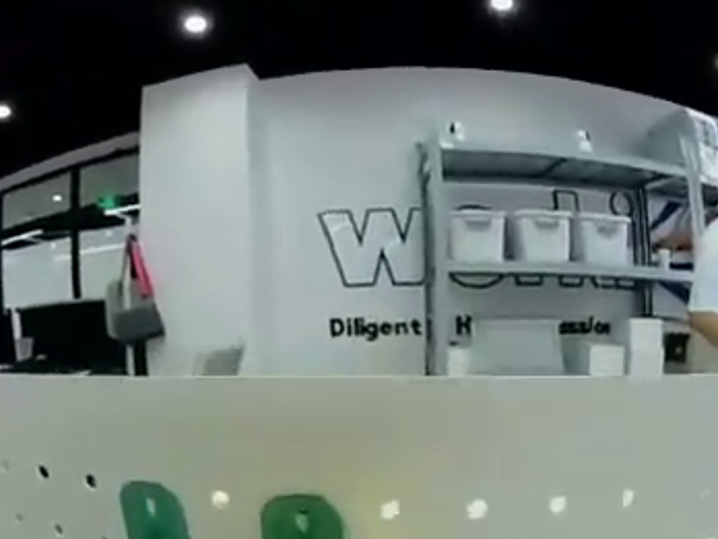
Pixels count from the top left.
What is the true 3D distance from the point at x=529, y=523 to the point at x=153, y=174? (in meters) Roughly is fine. 2.7 m
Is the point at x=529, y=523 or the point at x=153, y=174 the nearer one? the point at x=529, y=523
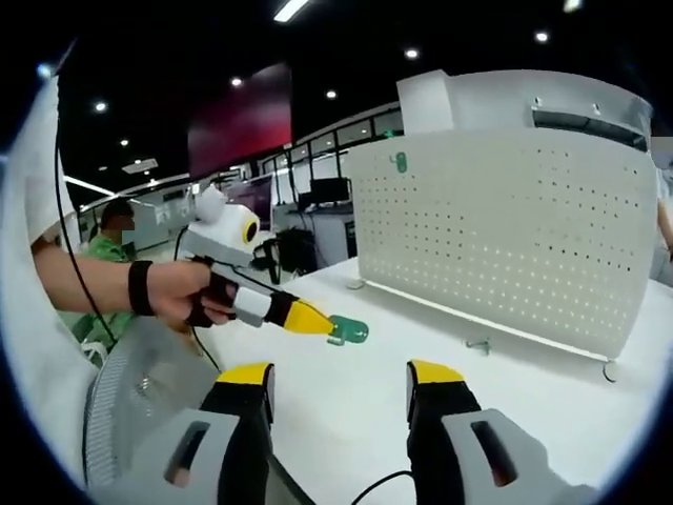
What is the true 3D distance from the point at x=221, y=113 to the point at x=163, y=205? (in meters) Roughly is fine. 5.3 m
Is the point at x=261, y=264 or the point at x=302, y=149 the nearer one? the point at x=261, y=264
